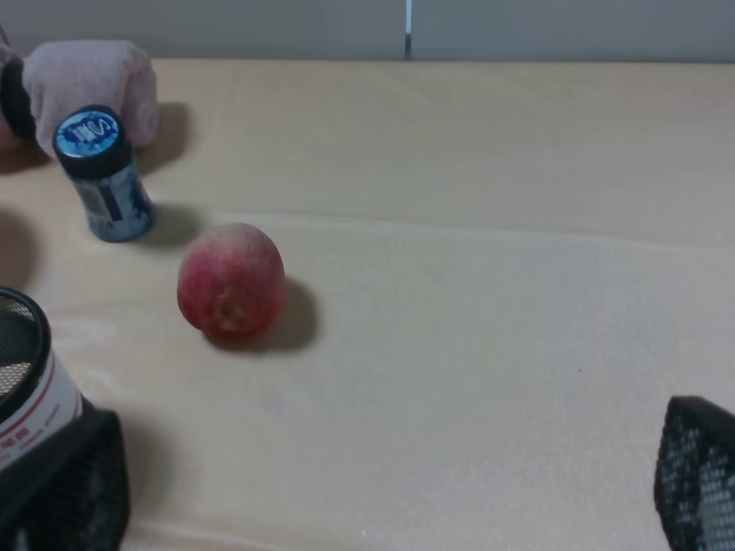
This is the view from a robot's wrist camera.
From the lens, the point at (314, 498) is about 38.3 cm away.
From the point at (265, 302) to the bottle at (103, 172) it is 14.7 cm.
Looking through the camera, the bottle at (103, 172) is about 46.8 cm away.
The distance between the camera and the point at (462, 339) comes out to 45.2 cm.
The distance of the point at (462, 339) from the point at (708, 328) is about 15.8 cm.
